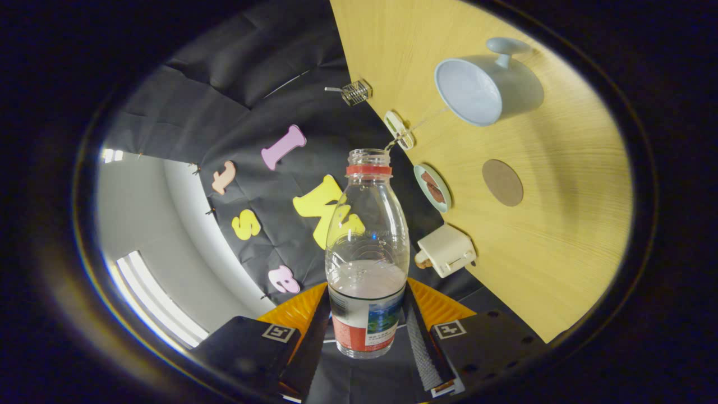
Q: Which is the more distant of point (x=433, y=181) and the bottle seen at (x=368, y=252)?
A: Point (x=433, y=181).
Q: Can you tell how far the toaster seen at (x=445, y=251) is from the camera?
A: 52.8 cm.
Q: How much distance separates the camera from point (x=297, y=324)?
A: 7.4 cm.
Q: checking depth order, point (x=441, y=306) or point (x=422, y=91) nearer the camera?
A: Point (x=441, y=306).
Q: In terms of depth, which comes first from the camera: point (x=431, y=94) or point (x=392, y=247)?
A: Point (x=392, y=247).
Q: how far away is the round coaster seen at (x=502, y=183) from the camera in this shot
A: 25.4 cm.
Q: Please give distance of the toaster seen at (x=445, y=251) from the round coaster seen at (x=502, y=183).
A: 34.2 cm.
